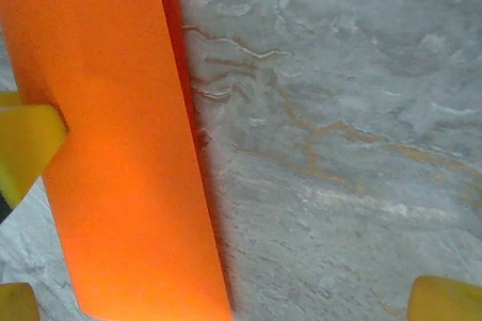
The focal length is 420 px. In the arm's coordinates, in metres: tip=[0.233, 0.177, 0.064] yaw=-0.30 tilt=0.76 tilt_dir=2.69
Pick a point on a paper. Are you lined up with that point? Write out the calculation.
Paper: at (100, 121)
Spot straight below the gripper: (336, 214)
Offset right in the picture ≈ -0.093 m
Offset up in the picture ≈ 0.018 m
Picture right, in the arm's axes = (cos(yaw), sin(yaw)) = (cos(-0.30), sin(-0.30)) = (0.955, -0.296)
Picture up, in the arm's axes = (-sin(yaw), cos(yaw)) = (0.296, 0.955)
Move = offset right * picture right + offset up * picture up = -0.093 * (0.955, -0.296) + 0.018 * (0.296, 0.955) = (-0.083, 0.045) m
Goal = tip + move = (0.233, 0.177) + (-0.083, 0.045) = (0.150, 0.222) m
Distance to move = sqrt((-0.083)^2 + 0.045^2) = 0.094 m
Lined up (within 0.02 m)? 0.094 >= 0.02, so no
